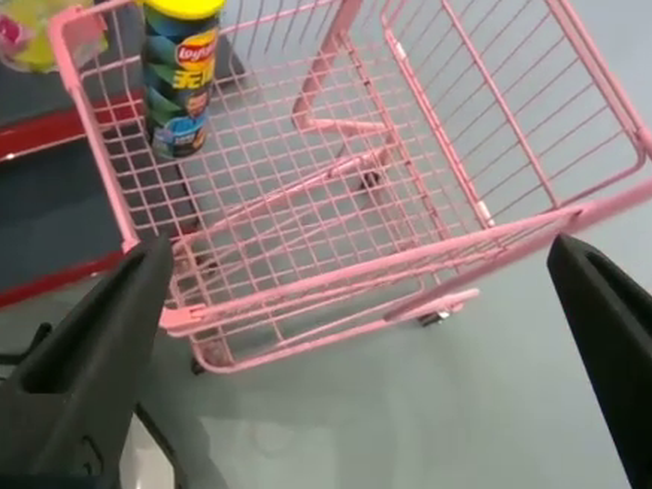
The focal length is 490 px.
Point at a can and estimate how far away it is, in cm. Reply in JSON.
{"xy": [181, 120], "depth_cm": 47.0}
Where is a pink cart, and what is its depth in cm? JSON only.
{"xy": [379, 178], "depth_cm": 118.8}
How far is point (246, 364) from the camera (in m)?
0.962
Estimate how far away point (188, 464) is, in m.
1.025
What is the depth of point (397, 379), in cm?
113.2
